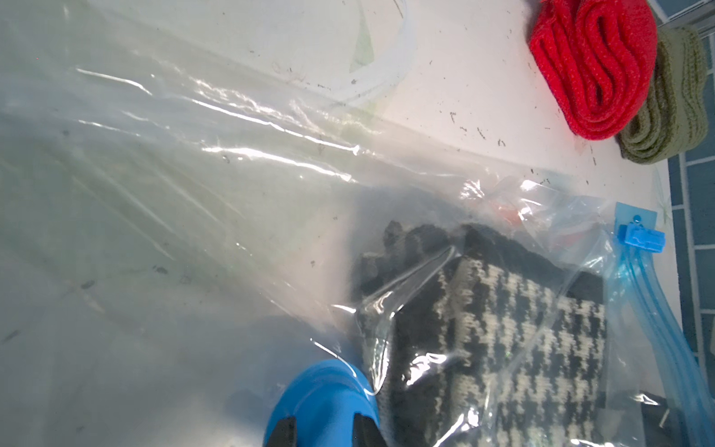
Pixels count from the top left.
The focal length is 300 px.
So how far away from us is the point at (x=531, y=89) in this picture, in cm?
Approx. 27.3 centimeters.
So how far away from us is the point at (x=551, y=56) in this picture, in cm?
Approx. 27.7 centimeters.
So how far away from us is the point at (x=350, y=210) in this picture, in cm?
Approx. 14.9 centimeters.
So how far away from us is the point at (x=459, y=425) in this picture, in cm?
Approx. 13.7 centimeters.
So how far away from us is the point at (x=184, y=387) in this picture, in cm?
Approx. 9.9 centimeters.
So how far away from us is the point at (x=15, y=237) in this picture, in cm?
Approx. 7.9 centimeters.
